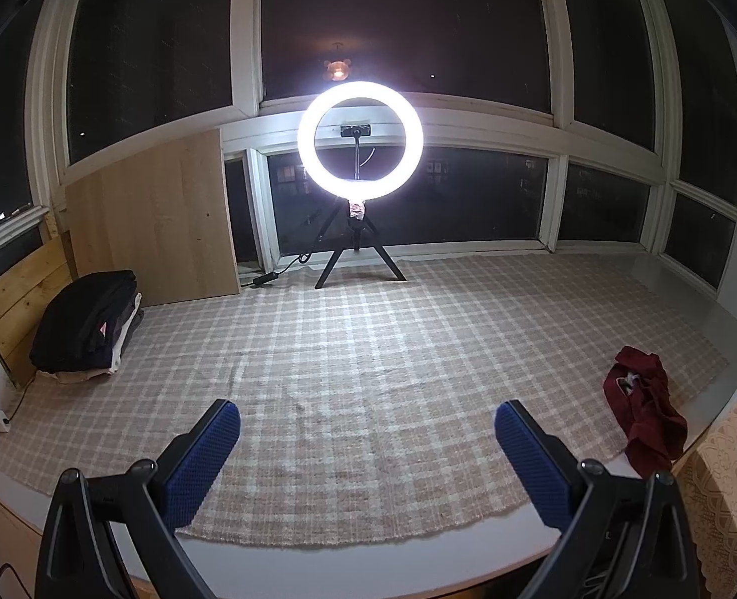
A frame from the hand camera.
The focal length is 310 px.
1. Can you tell how far the spot at x=396, y=314 is from the camera? In centimetres, please.
60.9 centimeters
2. quick check: the spot at x=471, y=115 or the spot at x=325, y=483 closer to cam?
the spot at x=325, y=483
3. What's the z-distance of the spot at x=260, y=57 from the camera? In centimetres, please.
55.5 centimeters
4. Need depth of the spot at x=208, y=70 from the camera. In centimetres, please.
52.4 centimeters
5. Is the spot at x=517, y=281 less than 40 centimeters from the camera? (Y/N)
N
